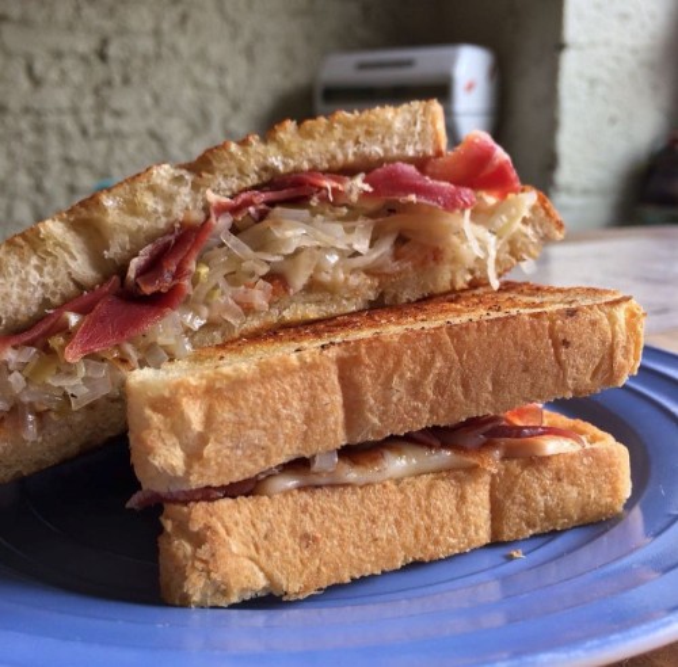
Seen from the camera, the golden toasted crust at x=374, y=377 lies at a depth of twenty-seven centimetres.
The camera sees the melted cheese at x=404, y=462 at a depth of twenty-eight centimetres.
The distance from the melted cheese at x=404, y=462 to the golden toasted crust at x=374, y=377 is two centimetres.
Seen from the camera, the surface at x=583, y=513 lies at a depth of twenty-nine centimetres.
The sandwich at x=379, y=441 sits twenty-nine centimetres from the camera.
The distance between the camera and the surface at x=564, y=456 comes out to twenty-nine centimetres.
